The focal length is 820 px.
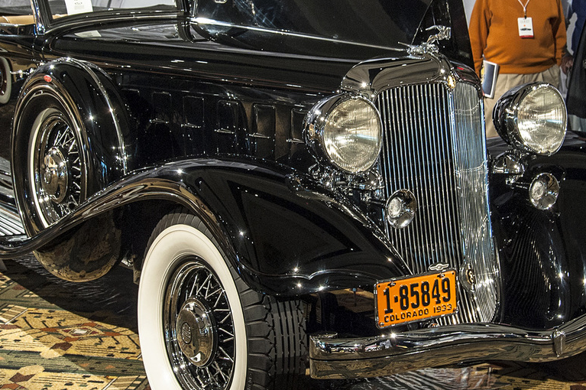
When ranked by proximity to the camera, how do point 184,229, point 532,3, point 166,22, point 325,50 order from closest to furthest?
point 184,229 → point 325,50 → point 166,22 → point 532,3

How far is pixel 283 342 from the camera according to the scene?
2.20 m

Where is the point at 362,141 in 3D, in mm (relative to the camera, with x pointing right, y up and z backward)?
(205, 159, -2388)

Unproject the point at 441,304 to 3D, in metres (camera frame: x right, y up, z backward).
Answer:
(0.43, -0.31, -2.36)

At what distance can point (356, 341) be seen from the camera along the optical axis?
211 centimetres

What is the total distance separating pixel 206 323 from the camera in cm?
248

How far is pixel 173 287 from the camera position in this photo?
2.61 m

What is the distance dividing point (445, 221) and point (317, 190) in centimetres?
44

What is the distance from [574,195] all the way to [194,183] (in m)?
1.28

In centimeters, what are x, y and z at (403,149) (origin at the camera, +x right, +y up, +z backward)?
(34, 14, -250)

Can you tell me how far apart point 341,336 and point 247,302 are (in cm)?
27

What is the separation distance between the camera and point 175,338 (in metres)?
2.64

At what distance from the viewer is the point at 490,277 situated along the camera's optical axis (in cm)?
262

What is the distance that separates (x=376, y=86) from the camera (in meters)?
2.44

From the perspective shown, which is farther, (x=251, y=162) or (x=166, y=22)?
(x=166, y=22)

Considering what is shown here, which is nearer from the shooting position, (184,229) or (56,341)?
(184,229)

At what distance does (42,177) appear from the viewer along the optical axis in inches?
137

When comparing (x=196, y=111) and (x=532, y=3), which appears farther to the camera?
(x=532, y=3)

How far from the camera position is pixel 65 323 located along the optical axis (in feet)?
11.6

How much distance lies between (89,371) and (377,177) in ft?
4.51

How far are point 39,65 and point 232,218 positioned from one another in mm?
1716

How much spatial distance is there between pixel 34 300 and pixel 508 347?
7.72 ft

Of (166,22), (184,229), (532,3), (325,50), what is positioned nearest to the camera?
(184,229)
